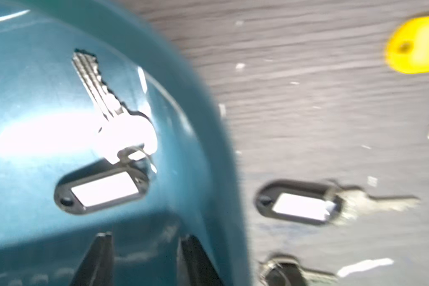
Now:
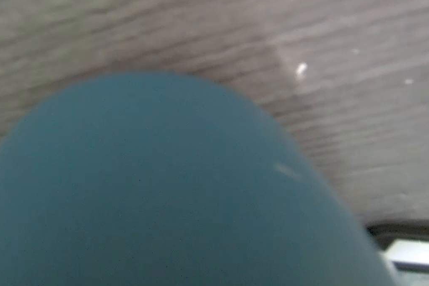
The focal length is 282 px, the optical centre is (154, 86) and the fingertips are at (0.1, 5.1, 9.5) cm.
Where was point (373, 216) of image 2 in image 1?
[274, 174]
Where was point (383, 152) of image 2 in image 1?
[281, 127]
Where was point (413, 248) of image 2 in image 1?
[293, 201]
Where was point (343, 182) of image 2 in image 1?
[260, 146]
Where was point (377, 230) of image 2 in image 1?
[273, 185]
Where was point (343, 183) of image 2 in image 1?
[260, 146]
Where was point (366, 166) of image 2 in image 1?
[274, 136]
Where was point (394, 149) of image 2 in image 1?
[287, 125]
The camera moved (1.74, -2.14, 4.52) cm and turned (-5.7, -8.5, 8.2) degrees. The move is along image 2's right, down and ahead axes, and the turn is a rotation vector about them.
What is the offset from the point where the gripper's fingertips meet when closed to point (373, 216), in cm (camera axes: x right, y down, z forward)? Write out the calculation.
Same point in image 1: (274, 174)
Lens distortion: small
Without the rotation = (274, 174) rotated by (5.7, 8.5, -8.2) degrees = (334, 128)
Parallax in y = 128 - 216 = -88 px
Pixels from centre = 128 - 86 = 42 px
Depth = (focal length × move down - pixels from centre × move ahead) / parallax = (282 × (-2.14) - 42 × 4.52) / (-88) = (-603.48 - 189.84) / (-88) = -793.32 / (-88) = 9.0 cm
Right of the camera ≈ 7.0 cm
Down from the camera ≈ 3.9 cm
From the fingertips = (right, down, depth) - fingertips = (7.0, 3.9, 9.0) - (0.1, 5.1, 9.5) = (6.9, -1.2, -0.5) cm
Is that point where the fingertips would close? no
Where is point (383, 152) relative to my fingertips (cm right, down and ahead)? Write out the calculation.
Same point in image 1: (281, 127)
Lens distortion: small
Without the rotation = (281, 127) rotated by (5.7, 8.5, -8.2) degrees = (337, 78)
Parallax in y = 78 - 152 = -74 px
Pixels from centre = 78 - 86 = -8 px
Depth = (focal length × move down - pixels from centre × move ahead) / parallax = (282 × (-2.14) - (-8) × 4.52) / (-74) = (-603.48 - (-36.16)) / (-74) = -567.32 / (-74) = 7.7 cm
Right of the camera = (x - centre x) × depth / focal length = (383 - 154) × 7.7 / 282 = 6.3 cm
Down from the camera = (y - centre y) × depth / focal length = (152 - 86) × 7.7 / 282 = 1.8 cm
From the fingertips = (right, down, depth) - fingertips = (6.3, 1.8, 7.7) - (0.1, 5.1, 9.5) = (6.2, -3.3, -1.8) cm
Is that point where the fingertips would close? no
